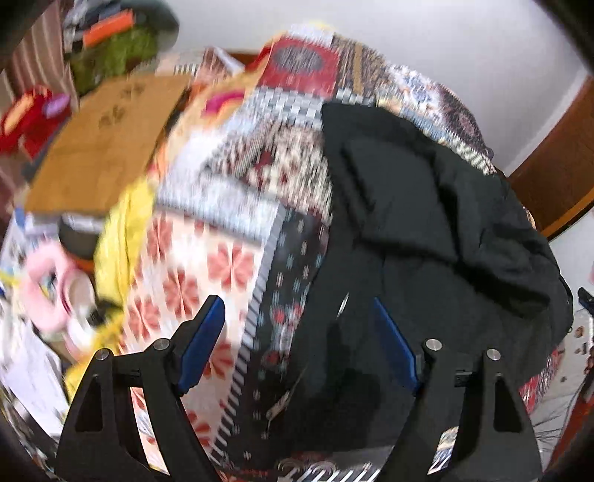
Could you estimate how far the spot at pixel 332,238 is from the camera in mm?
210 mm
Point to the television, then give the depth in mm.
I can't answer that: there isn't a television in the photo.
Now find how far the spot at pixel 282,345 is from the patchwork bedspread at 222,229. Use mm.
107 mm
At what distance from the camera does the spot at pixel 391,408 appear in mm?
128 mm
